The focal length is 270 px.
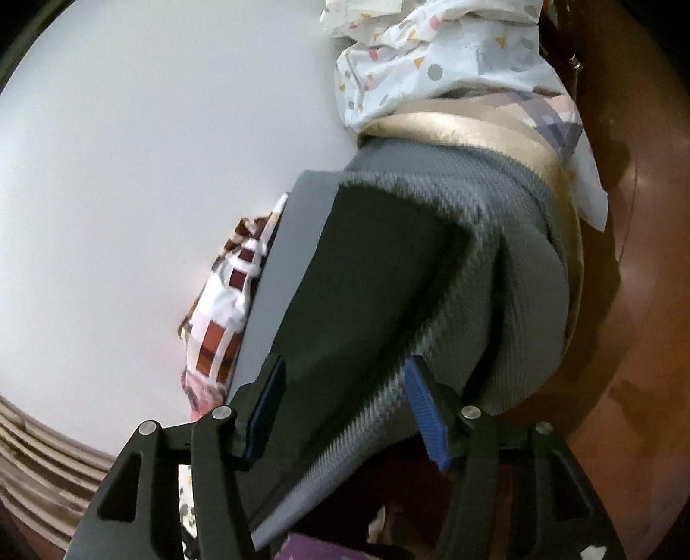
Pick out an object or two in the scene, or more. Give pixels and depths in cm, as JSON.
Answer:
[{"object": "mattress", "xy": [518, 280], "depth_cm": 13.8}]

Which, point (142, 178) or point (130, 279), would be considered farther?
point (130, 279)

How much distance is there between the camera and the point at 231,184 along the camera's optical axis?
637mm

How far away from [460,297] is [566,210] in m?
0.210

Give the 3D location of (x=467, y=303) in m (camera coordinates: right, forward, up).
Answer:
(0.067, 0.134, -0.005)

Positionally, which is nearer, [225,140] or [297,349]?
[297,349]

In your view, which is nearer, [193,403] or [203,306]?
[203,306]

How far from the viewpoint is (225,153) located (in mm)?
596

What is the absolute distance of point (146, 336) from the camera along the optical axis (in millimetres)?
705

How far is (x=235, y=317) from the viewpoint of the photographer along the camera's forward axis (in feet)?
2.016

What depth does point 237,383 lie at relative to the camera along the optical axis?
1.928 ft

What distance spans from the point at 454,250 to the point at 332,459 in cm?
16.4

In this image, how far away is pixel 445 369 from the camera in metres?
0.150

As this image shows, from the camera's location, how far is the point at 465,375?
162 mm

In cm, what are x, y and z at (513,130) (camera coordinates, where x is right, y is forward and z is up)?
(18.1, 20.2, 17.4)

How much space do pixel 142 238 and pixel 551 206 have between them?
0.887m

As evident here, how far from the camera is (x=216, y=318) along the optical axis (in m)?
0.612
